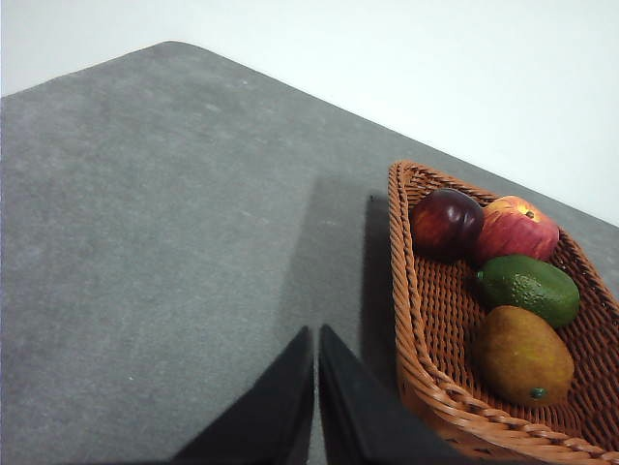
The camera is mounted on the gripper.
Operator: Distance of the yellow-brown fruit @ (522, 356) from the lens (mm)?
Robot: The yellow-brown fruit @ (522, 356) sits about 268 millimeters away.
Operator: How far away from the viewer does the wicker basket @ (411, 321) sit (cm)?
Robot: It's roughly 23.8 centimeters from the lens.
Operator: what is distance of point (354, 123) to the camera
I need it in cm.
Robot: Around 67.3 centimeters.
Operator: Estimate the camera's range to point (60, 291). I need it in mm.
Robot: 241 millimeters or so.
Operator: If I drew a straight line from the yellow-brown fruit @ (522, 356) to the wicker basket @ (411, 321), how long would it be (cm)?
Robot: Roughly 8.4 centimeters in a straight line.
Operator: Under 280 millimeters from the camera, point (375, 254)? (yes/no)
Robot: no
